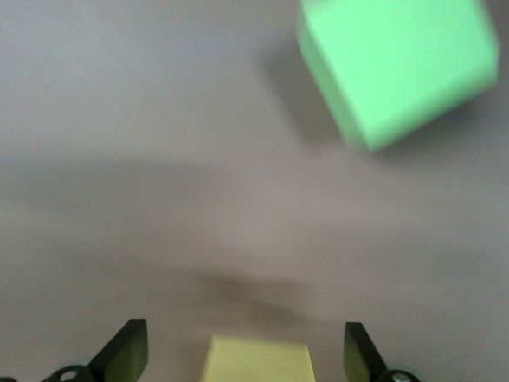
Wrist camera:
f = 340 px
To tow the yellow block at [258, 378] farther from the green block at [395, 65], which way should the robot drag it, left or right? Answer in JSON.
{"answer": "left"}
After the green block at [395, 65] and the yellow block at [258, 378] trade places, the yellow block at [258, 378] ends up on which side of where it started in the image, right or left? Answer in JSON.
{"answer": "right"}
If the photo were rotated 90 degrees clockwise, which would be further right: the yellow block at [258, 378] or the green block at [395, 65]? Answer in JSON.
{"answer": "the green block"}
